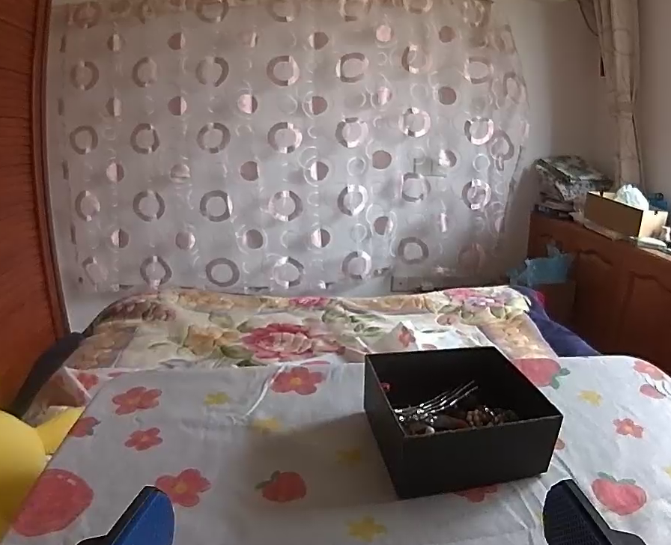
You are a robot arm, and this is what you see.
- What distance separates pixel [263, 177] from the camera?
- 2.10 m
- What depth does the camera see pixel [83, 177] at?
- 1.96 m
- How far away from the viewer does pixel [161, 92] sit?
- 1.92 m
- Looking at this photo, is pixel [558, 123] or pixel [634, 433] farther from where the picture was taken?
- pixel [558, 123]
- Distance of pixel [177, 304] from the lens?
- 1.37 m
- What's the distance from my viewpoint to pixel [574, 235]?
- 1.94 m
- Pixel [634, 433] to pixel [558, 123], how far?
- 2.25 m
